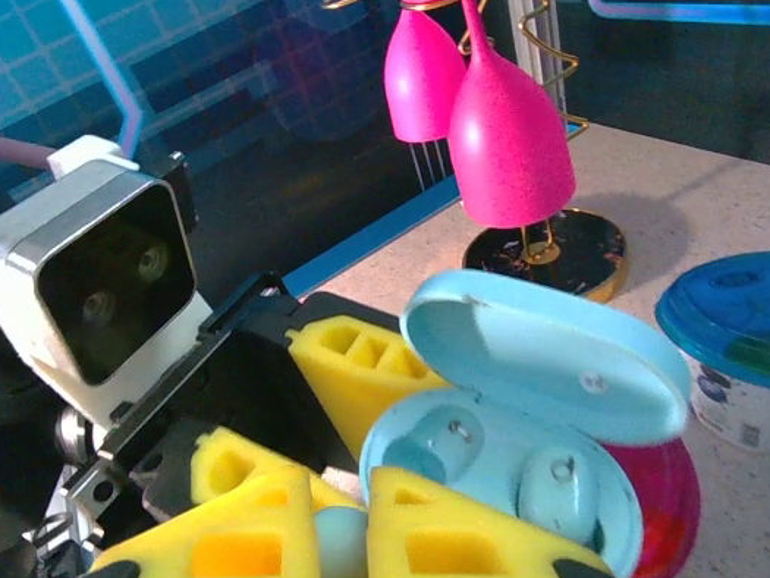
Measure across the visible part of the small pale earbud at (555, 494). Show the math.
Actual span ≈ 1.5 cm
Endpoints: (518, 490), (597, 499)
Apparent span = sqrt((597 - 518)^2 + (499 - 490)^2) = 80 px
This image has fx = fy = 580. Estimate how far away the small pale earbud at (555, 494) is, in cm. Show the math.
Distance = focal length * actual span / apparent span = 580 * 1.5 / 80 = 10.9 cm
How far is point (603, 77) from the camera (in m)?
0.71
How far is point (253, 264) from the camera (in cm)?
72.2
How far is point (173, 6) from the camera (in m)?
0.56
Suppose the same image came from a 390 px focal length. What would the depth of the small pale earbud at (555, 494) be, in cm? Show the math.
Distance = focal length * actual span / apparent span = 390 * 1.5 / 80 = 7.3 cm
